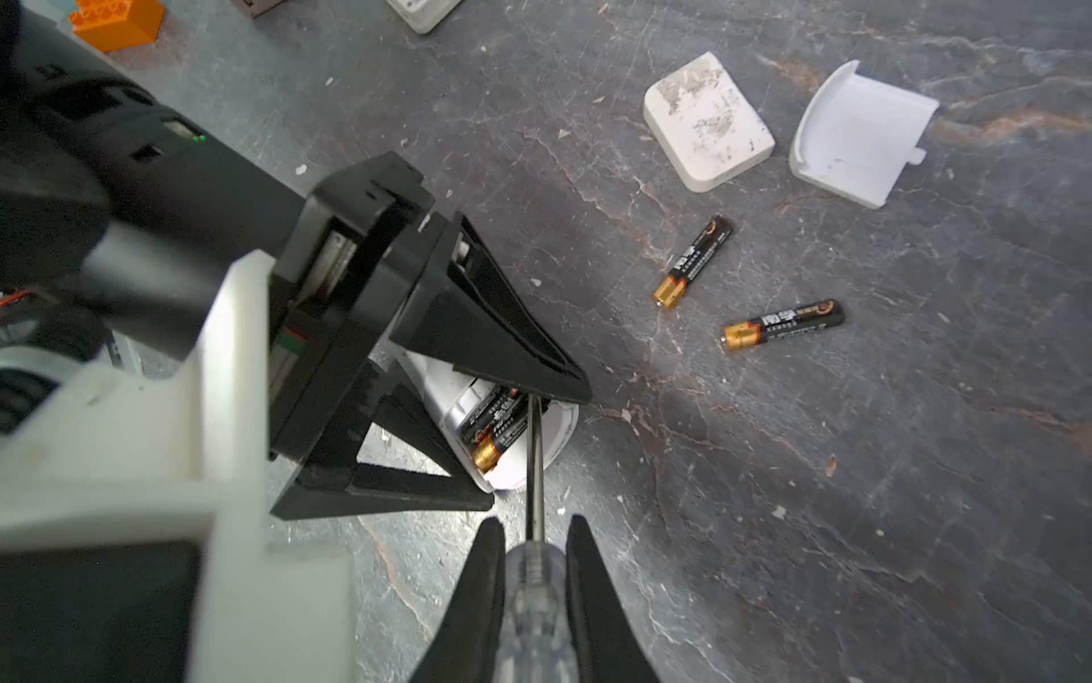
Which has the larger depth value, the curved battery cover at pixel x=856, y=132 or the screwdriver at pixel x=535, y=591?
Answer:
That would be the curved battery cover.
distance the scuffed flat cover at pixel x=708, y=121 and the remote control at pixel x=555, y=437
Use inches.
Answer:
5.8in or so.
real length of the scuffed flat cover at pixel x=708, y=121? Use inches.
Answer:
Somewhere around 2.2in.
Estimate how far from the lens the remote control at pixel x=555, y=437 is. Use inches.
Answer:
6.3in, roughly.
